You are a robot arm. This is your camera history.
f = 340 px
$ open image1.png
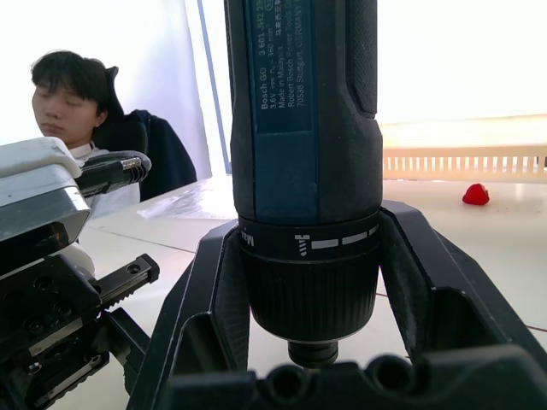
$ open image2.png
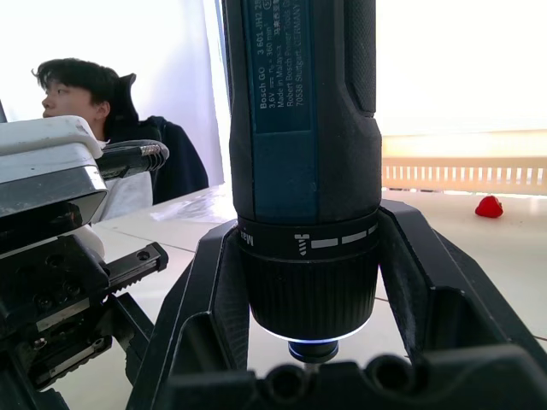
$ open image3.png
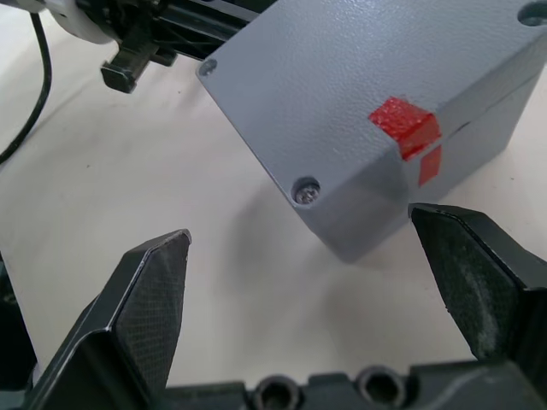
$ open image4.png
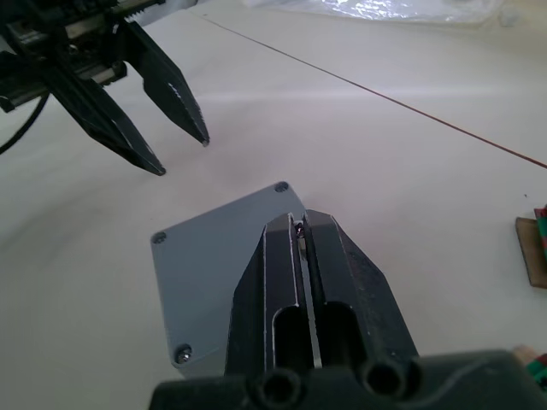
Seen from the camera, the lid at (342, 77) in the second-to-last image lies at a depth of 9 cm.
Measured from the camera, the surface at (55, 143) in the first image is 9 cm away.
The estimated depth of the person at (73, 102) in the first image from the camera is 88 cm.
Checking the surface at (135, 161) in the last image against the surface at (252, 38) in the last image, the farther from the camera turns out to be the surface at (252, 38) in the last image.
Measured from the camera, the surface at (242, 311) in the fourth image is 7 cm away.
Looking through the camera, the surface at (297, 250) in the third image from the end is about 8 cm away.
